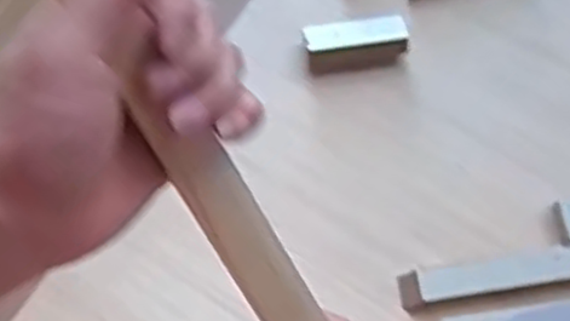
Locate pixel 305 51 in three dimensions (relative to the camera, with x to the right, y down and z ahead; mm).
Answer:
(16, -82, 644)

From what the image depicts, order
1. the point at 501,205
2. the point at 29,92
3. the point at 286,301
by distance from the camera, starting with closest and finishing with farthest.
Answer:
1. the point at 29,92
2. the point at 286,301
3. the point at 501,205

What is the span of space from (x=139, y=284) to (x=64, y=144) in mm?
283

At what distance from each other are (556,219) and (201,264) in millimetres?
249

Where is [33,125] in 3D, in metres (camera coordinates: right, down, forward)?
(-0.093, -0.013, 0.317)

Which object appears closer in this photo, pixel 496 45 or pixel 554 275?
pixel 554 275

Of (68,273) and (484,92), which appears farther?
(484,92)

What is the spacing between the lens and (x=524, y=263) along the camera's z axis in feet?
1.840

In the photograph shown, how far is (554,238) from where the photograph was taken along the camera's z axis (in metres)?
0.587

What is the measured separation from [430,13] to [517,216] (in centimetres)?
17.3

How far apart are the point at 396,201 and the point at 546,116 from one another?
131 millimetres

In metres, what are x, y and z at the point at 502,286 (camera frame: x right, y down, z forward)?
(0.145, 0.084, 0.561)

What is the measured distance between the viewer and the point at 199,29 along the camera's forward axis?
1.137 ft

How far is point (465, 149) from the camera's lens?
635mm

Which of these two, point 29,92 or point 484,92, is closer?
point 29,92

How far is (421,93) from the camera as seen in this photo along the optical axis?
650 mm

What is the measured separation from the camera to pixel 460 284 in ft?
1.841

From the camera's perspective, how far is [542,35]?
0.649m

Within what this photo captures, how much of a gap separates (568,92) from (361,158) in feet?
0.537

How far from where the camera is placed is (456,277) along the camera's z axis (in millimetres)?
562

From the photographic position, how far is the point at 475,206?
2.027 feet

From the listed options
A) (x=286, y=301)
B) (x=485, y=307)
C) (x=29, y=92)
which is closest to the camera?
(x=29, y=92)

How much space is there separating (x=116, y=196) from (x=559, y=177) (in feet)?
1.215
